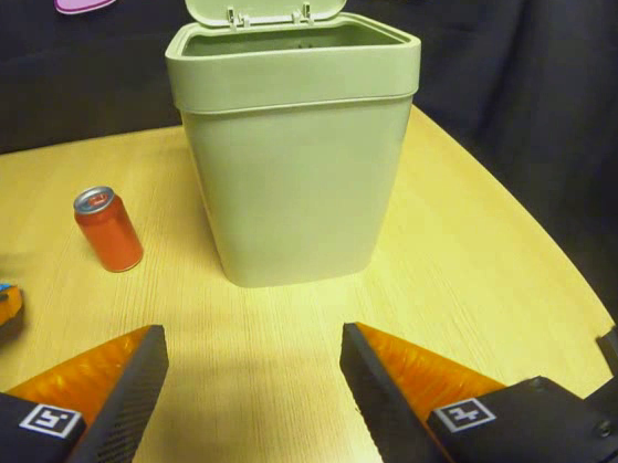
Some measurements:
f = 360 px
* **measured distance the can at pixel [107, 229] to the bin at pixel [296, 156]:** 242 mm
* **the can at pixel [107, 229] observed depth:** 356 mm
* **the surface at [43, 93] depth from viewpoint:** 491 mm
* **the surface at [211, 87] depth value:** 210 mm
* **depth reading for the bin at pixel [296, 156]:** 269 mm
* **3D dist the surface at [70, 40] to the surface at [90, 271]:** 442 mm
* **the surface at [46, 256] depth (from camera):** 411 mm
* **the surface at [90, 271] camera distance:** 400 mm
